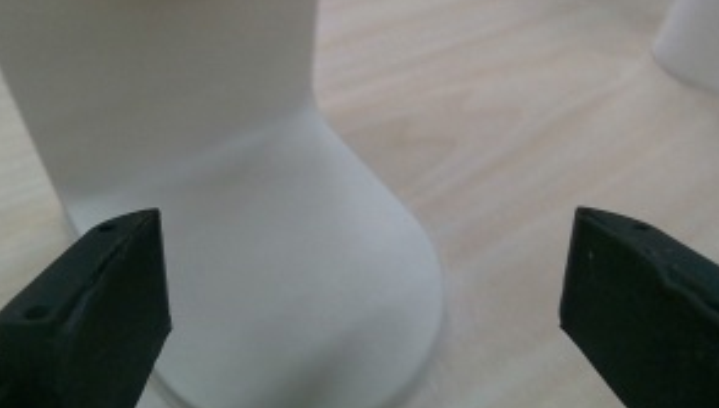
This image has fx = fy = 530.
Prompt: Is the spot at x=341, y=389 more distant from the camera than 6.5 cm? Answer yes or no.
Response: Yes

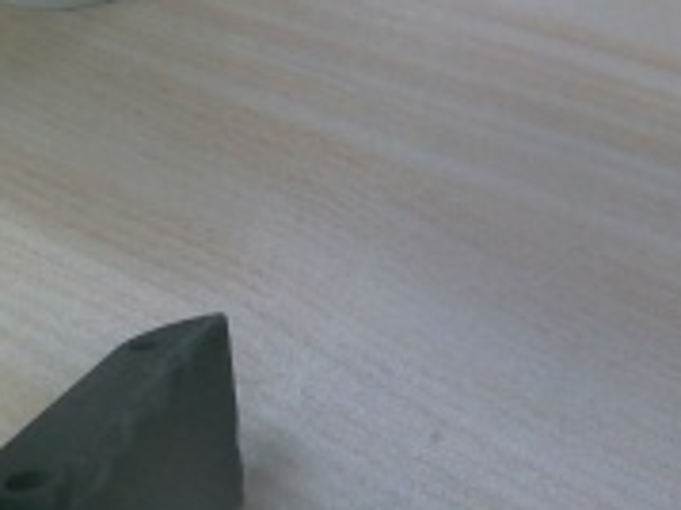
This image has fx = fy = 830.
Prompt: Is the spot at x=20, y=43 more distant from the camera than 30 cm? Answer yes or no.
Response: No

